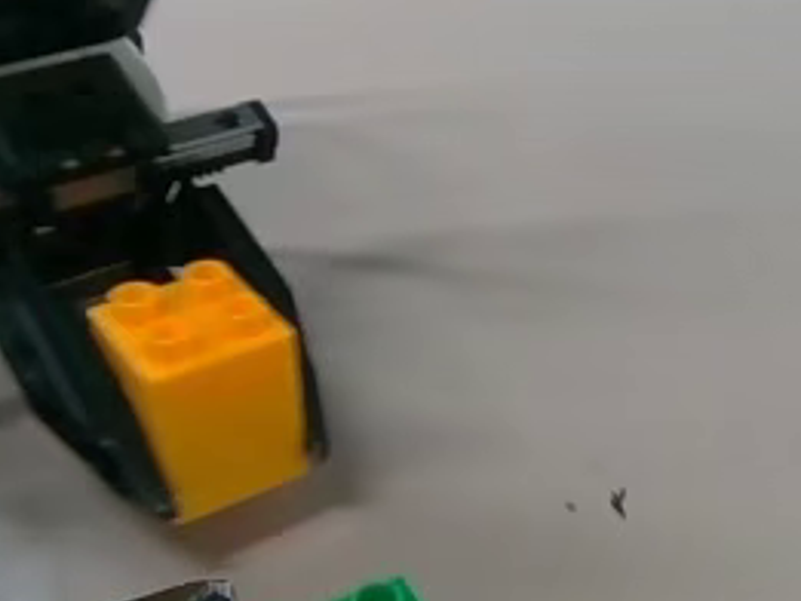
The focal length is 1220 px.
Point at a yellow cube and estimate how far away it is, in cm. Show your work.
Location: (197, 348)
Edge pixels: (173, 284), (265, 488)
Apparent span = sqrt((265 - 173)^2 + (488 - 284)^2) = 224 px
Physical span ≈ 4.5 cm
Depth = focal length * physical span / apparent span = 1220 * 4.5 / 224 = 24.5 cm
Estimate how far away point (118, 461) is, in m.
0.243
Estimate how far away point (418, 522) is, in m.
0.269
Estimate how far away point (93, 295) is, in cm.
26.5
